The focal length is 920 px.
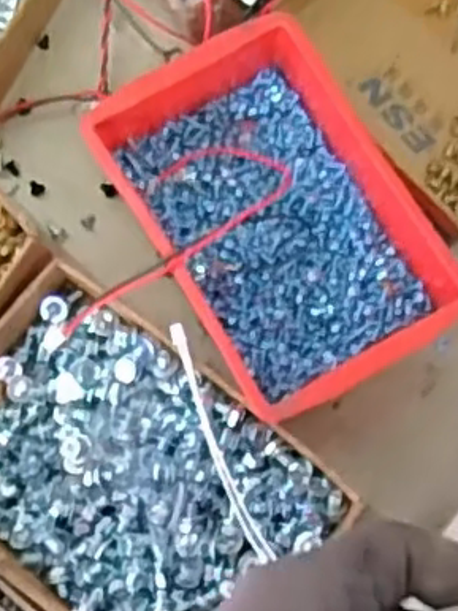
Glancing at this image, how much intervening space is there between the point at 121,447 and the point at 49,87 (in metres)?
0.23

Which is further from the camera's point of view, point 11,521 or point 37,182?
point 37,182

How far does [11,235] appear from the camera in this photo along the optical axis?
516 mm

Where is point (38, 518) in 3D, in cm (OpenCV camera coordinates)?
(-10.2, 11.5, 49.0)

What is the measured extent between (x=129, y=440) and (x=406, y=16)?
304 mm

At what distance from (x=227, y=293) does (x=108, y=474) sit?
12.0cm

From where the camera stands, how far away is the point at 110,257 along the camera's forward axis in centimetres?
55.1

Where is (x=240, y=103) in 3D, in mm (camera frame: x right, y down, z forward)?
(7, -120, 557)

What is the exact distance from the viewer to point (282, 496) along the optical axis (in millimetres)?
480

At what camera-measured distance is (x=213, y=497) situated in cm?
48.2

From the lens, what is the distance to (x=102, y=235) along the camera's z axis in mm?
554

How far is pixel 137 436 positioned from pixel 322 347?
0.12 m

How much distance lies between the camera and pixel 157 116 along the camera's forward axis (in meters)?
0.54

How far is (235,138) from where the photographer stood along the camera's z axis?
0.55 metres

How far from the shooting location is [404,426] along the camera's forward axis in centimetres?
52.7

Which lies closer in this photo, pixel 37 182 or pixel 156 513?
pixel 156 513

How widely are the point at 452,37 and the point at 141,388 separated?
283mm

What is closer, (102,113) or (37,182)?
(102,113)

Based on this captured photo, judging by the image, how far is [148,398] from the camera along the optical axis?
50.0cm

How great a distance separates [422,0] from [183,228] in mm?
204

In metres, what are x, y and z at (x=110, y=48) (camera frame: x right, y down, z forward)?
(-0.072, -0.156, 0.570)
